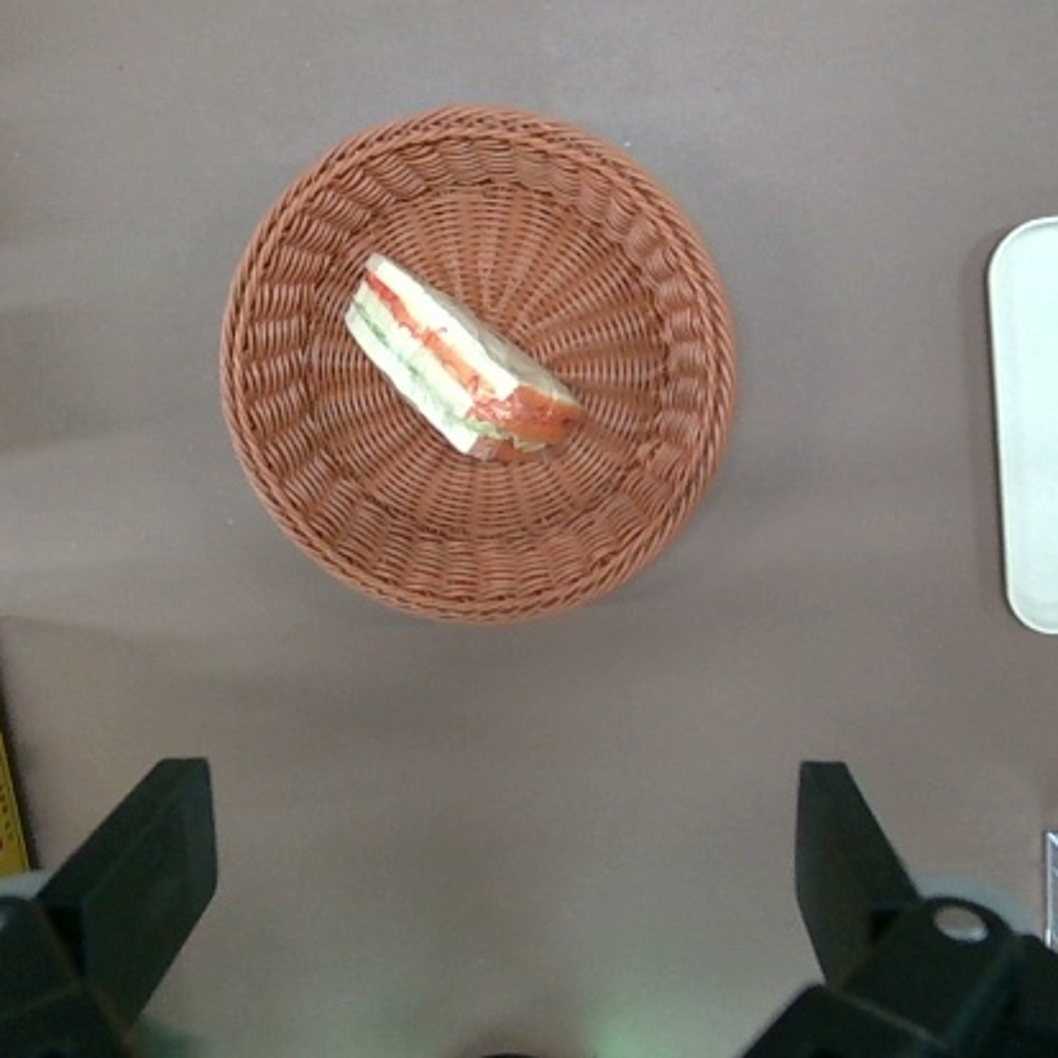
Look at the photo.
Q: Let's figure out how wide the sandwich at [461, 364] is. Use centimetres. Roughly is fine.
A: 5
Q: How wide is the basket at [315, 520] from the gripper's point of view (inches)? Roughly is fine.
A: 11
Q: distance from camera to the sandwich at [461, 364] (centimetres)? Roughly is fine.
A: 51
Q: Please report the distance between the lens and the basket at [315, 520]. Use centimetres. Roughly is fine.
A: 59
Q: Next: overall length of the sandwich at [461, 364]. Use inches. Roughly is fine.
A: 5
